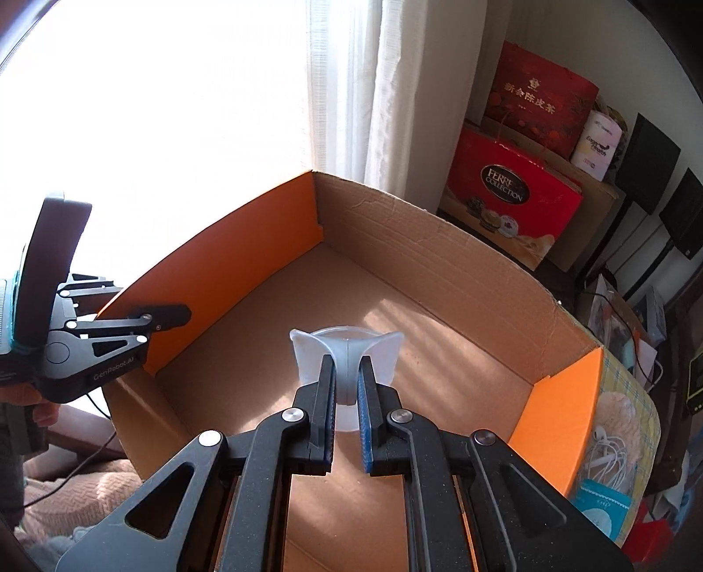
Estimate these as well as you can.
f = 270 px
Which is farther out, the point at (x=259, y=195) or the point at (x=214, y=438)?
point at (x=259, y=195)
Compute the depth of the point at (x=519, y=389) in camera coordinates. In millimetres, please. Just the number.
201
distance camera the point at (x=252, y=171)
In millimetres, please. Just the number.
392
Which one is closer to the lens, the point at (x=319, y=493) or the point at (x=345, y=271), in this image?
point at (x=319, y=493)
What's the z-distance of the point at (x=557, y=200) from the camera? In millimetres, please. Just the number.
397
